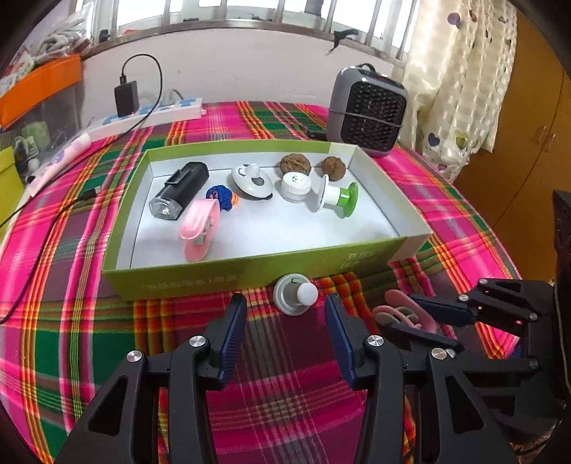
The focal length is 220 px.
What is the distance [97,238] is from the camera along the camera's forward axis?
0.462 feet

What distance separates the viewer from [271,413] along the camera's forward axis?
0.303 feet

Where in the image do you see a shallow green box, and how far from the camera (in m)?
(214, 277), 0.117 m

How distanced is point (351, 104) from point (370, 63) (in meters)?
0.445

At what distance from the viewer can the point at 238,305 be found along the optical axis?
105 mm

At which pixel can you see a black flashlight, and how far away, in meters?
(180, 191), 0.160 meters

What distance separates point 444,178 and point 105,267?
499mm

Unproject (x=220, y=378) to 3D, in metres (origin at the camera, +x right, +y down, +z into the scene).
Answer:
(-0.023, 0.047, 0.064)

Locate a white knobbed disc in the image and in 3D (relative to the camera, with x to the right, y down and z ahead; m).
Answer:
[295,298], at (0.005, 0.030, 0.117)

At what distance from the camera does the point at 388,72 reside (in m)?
0.484

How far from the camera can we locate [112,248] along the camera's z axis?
0.103 m

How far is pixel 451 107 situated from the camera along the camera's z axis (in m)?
0.454

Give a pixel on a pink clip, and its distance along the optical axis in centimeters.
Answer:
(200, 228), 13.4 centimeters

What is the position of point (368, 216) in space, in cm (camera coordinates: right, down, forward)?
(8.3, -2.7, 20.7)

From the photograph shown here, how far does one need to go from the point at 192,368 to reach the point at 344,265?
11.7cm

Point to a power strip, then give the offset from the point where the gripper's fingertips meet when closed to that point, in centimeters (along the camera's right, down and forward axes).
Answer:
(169, 113), offset (-20.1, -26.0, 16.5)

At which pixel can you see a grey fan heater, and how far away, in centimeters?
[368, 114], 24.8 centimeters

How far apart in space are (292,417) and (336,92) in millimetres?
335

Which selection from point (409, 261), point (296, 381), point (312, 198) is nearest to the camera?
point (296, 381)

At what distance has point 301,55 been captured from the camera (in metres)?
0.412

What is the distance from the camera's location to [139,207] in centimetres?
15.6

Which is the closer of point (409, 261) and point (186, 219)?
point (186, 219)

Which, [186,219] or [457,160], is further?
[457,160]
